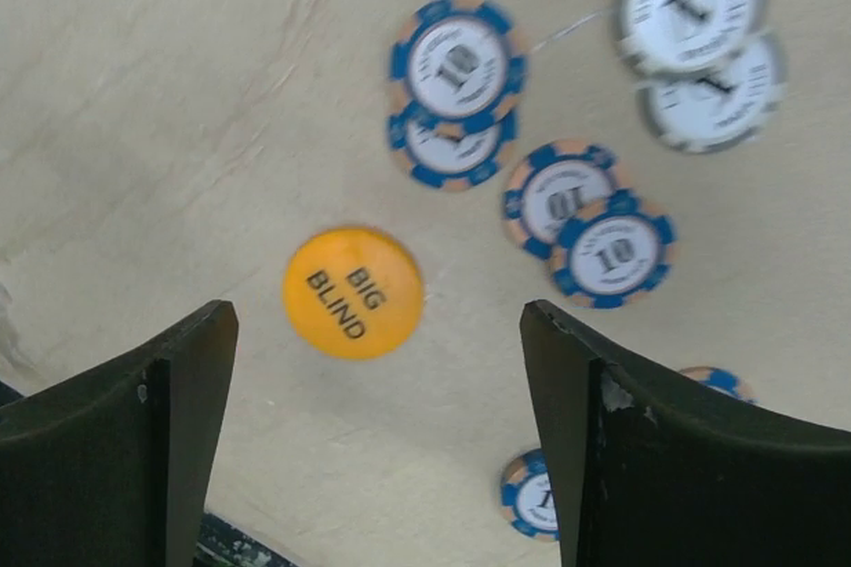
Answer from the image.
The yellow BIG BLIND button within 9 centimetres of the fingers' ends?
A: No B: Yes
B: Yes
